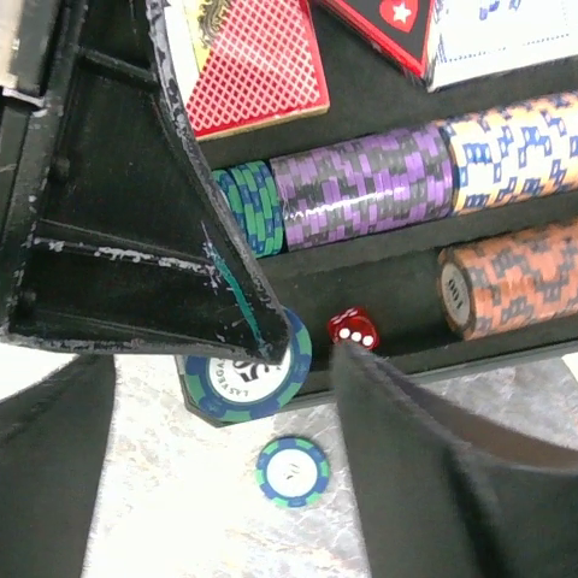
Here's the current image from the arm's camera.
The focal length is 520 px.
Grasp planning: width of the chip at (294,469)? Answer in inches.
About 1.6 inches

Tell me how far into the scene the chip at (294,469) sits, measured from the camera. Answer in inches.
About 11.3 inches

